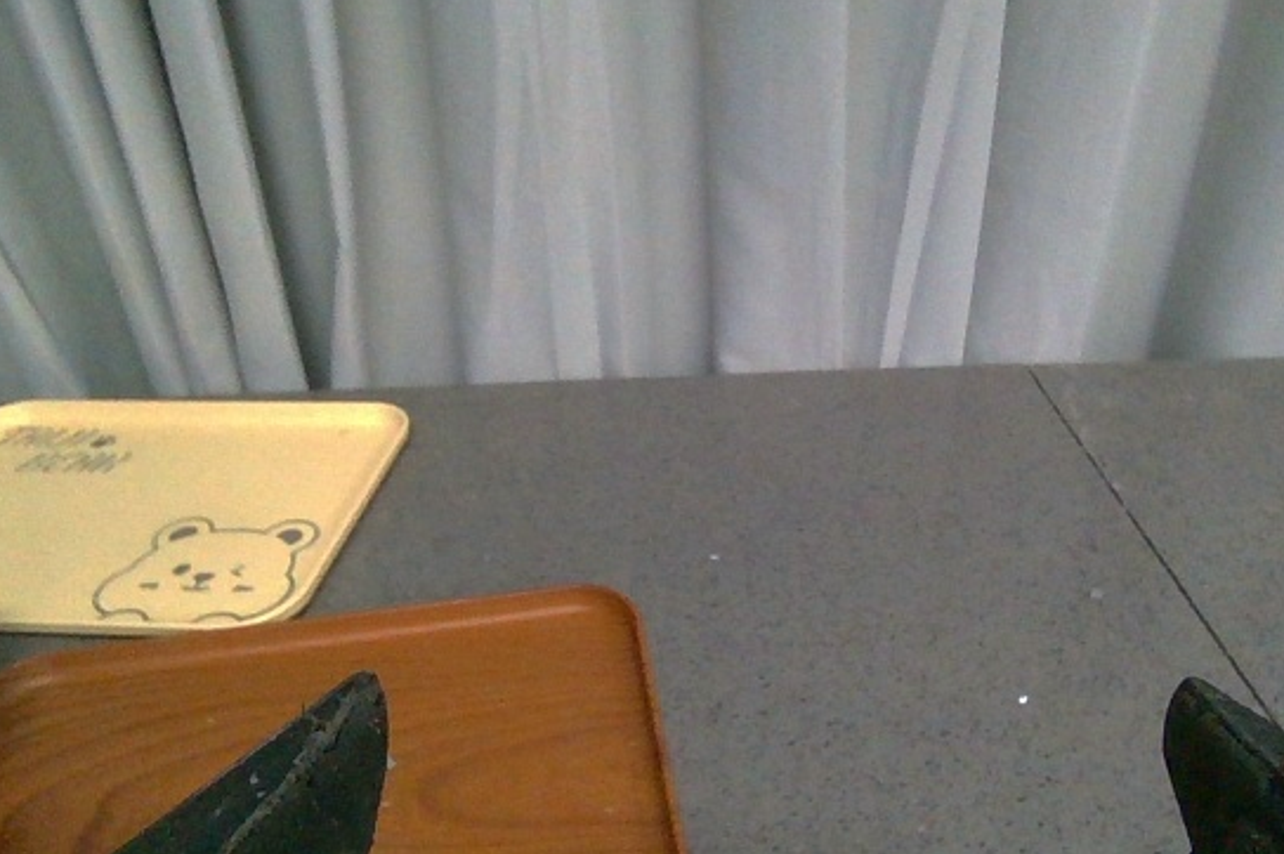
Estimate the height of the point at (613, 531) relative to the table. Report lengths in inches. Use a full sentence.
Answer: Relative to the table, the height of the point at (613, 531) is 0.0 in.
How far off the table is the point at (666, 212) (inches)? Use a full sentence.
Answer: The point at (666, 212) is 4.6 in above the table.
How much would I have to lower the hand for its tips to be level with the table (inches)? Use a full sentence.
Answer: The tool tip's height over the table is 9.5 in.
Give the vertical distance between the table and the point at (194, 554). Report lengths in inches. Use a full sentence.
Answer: Relative to the table, the height of the point at (194, 554) is 0.0 in.
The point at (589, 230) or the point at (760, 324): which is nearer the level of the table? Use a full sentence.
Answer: The one that's lower is the point at (760, 324).
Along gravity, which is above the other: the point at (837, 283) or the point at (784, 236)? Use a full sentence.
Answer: Of the point at (837, 283) and the point at (784, 236), the point at (784, 236) is higher.
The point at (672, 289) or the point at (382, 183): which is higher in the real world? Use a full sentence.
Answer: Of the point at (672, 289) and the point at (382, 183), the point at (382, 183) is higher.
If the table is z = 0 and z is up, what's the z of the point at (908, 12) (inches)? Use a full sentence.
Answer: The point at (908, 12) is 9.7 in above the table.
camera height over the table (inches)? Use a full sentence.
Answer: The camera is 12.5 in above the table.
